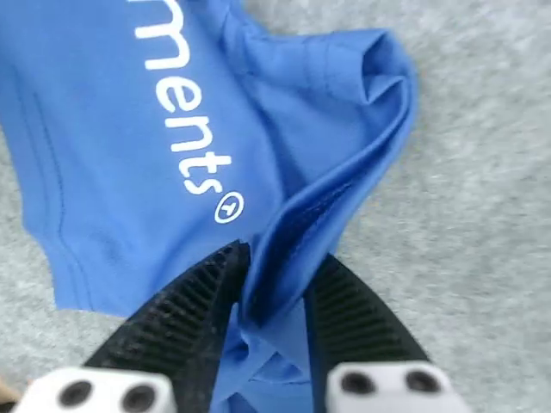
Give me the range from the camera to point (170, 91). 5.2 in, roughly.
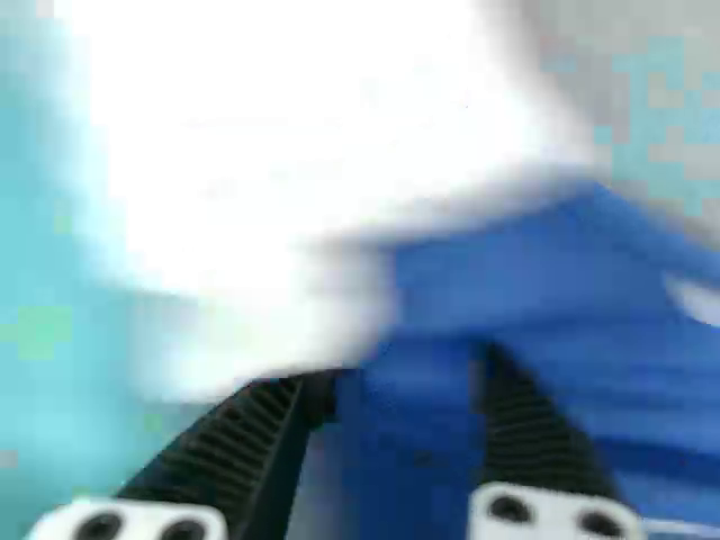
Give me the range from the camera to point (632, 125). 6.1 in, roughly.
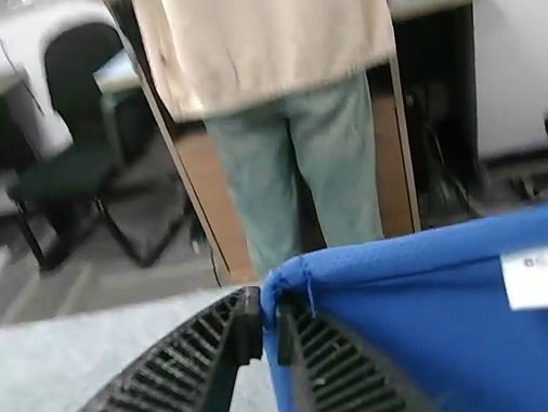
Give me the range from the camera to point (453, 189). 68.2 in, roughly.
